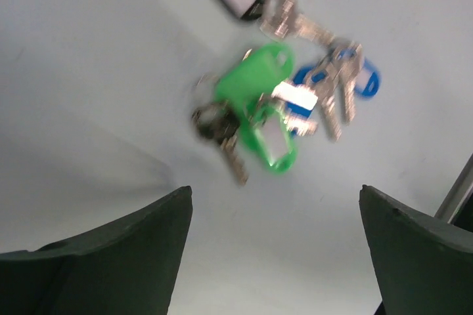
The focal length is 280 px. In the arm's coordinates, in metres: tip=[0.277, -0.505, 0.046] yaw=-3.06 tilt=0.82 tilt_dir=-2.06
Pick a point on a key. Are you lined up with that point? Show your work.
Key: pixel (347, 59)
Going straight down, the gripper lands at: (253, 180)
Gap right in the picture ≈ 0.066 m
Gap up in the picture ≈ 0.074 m
Picture right, in the arm's axes = (cos(yaw), sin(yaw)) = (cos(-3.06), sin(-3.06)) = (-0.997, -0.082)
Picture up, in the arm's axes = (-sin(yaw), cos(yaw)) = (0.082, -0.997)
Move = gap right * picture right + gap up * picture up = 0.066 * (-0.997, -0.082) + 0.074 * (0.082, -0.997) = (-0.060, -0.079) m
New position = tip + move = (0.277, -0.505) + (-0.060, -0.079) = (0.217, -0.584) m
Length of the move = sqrt((-0.060)^2 + (-0.079)^2) = 0.099 m
Lined up (within 0.02 m)? 0.099 >= 0.02, so no
